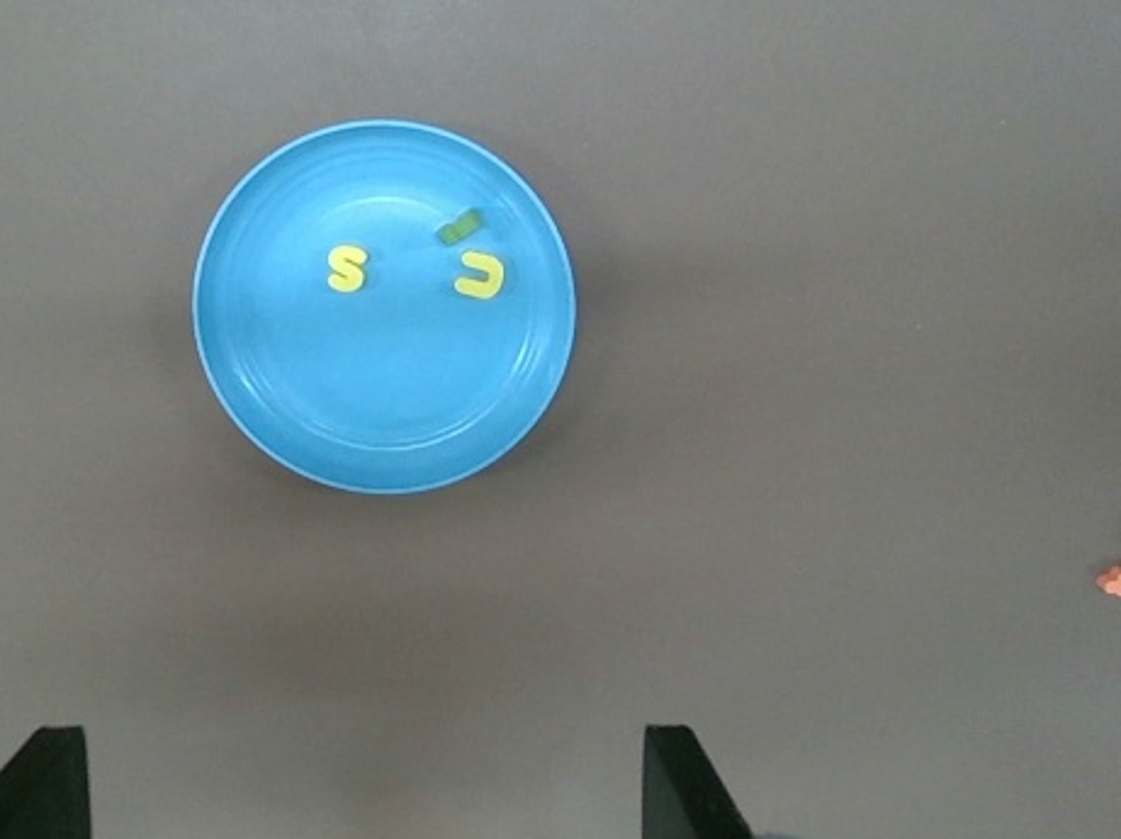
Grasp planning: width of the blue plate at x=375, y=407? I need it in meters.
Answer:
0.198 meters
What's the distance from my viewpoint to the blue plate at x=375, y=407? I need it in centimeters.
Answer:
51.9 centimeters
